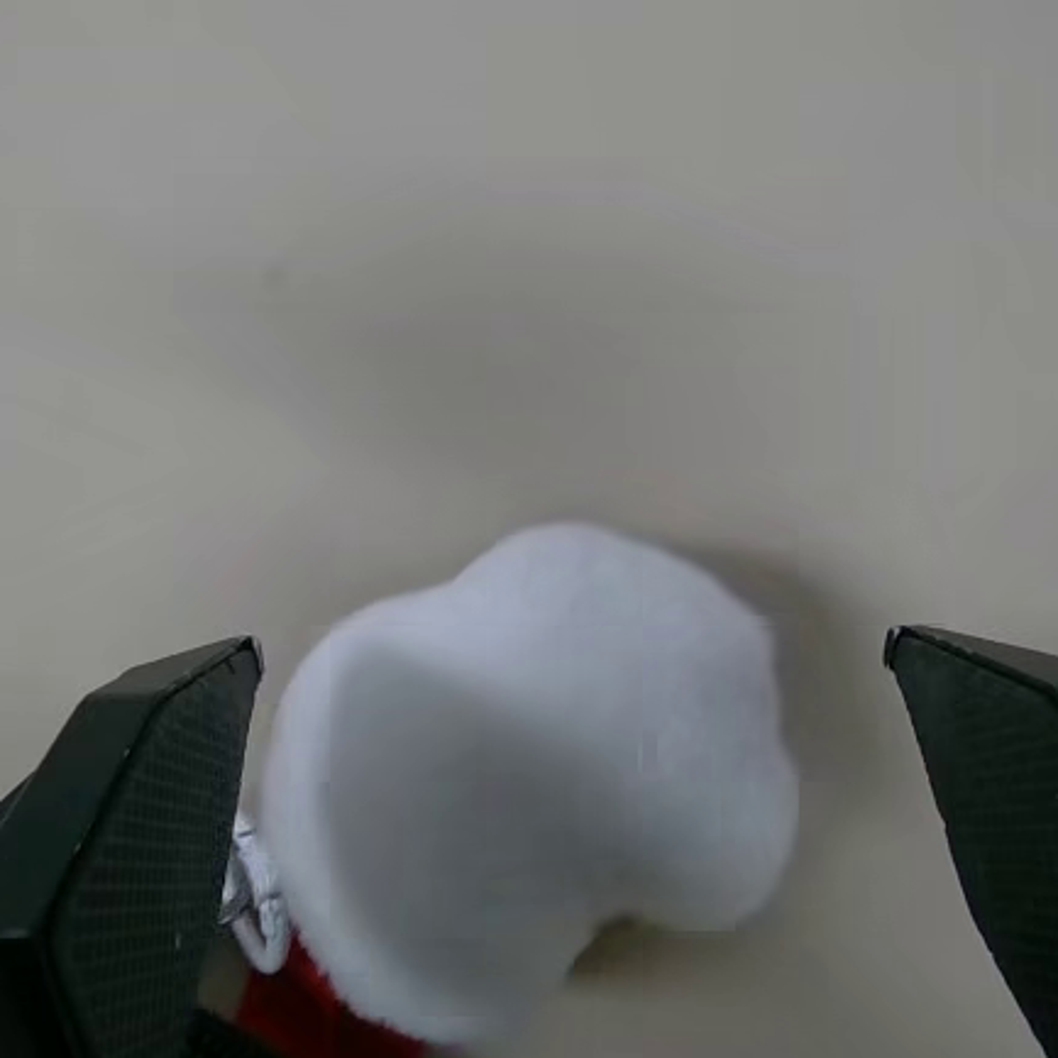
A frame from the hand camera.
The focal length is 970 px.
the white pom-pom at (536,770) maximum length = 0.06 meters
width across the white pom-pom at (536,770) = 0.04 meters
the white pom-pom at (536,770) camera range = 0.11 meters
